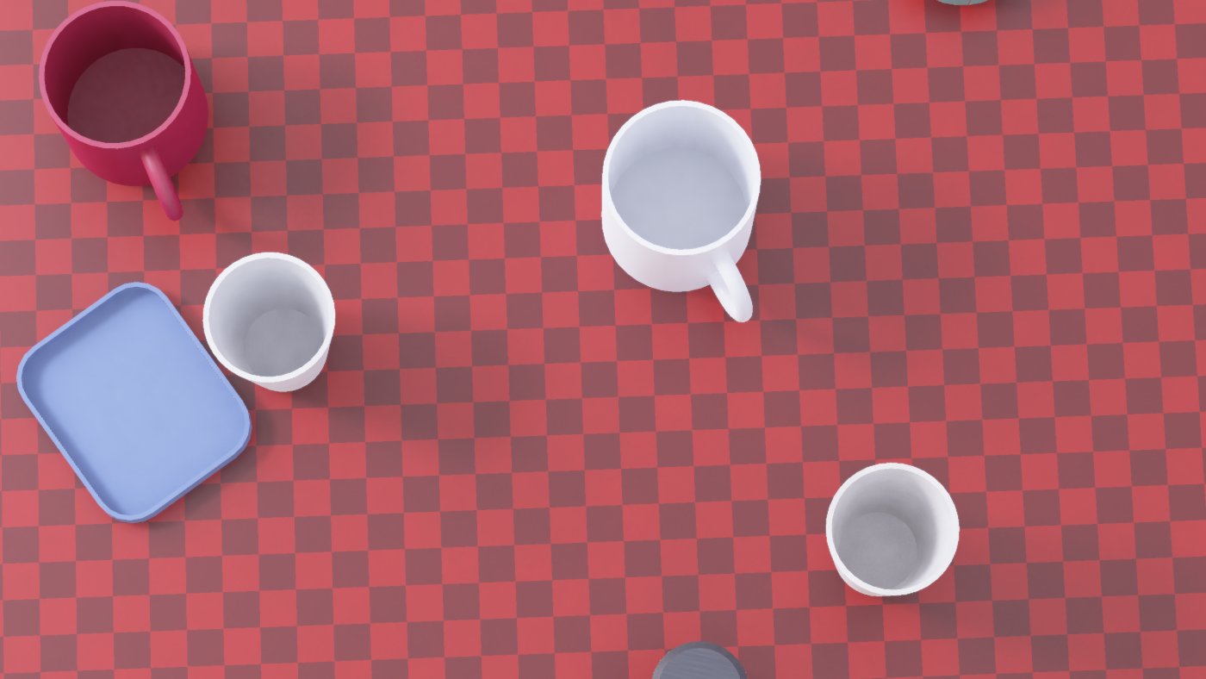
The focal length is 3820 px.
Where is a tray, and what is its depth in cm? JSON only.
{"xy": [133, 402], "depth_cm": 220.7}
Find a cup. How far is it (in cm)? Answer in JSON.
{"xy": [892, 530], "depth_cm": 219.5}
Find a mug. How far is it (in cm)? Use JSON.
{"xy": [682, 201], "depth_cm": 222.7}
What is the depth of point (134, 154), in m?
2.153
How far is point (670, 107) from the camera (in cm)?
212.8
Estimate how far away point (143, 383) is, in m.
2.209
